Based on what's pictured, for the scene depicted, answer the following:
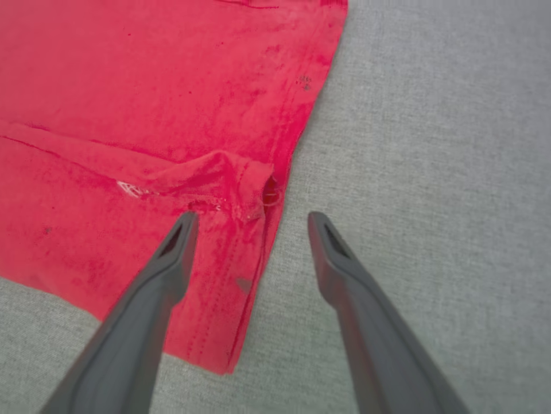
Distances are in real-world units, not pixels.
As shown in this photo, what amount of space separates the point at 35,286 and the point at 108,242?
0.047m

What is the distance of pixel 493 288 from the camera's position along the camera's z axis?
146 mm

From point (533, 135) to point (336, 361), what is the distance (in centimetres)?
17.2

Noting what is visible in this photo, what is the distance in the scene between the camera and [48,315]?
5.37 inches

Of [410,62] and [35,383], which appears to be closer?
[35,383]

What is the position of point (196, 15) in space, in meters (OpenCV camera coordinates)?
(-0.056, -0.137, 0.193)

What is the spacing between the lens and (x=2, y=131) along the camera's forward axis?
16.0 cm

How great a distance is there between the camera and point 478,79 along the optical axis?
0.603 ft

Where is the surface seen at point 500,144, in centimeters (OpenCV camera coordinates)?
(12.8, -3.6, 17.0)

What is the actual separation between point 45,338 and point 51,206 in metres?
0.071

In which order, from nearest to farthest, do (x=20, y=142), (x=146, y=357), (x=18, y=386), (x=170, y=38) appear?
(x=146, y=357) → (x=18, y=386) → (x=20, y=142) → (x=170, y=38)

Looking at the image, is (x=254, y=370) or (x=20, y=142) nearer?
(x=254, y=370)

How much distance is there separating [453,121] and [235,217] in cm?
13.9

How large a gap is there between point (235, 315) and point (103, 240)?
0.267 ft

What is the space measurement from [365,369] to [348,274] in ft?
0.079

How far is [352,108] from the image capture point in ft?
0.564

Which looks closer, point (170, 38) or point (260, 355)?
point (260, 355)

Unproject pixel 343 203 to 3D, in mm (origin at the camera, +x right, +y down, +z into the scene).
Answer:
(36, -2, 154)

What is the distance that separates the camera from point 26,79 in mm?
174

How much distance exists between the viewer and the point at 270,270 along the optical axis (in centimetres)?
14.4

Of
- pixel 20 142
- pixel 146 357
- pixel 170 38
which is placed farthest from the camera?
pixel 170 38

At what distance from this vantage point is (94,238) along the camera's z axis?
0.143 metres

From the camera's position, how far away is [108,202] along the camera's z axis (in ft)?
0.486
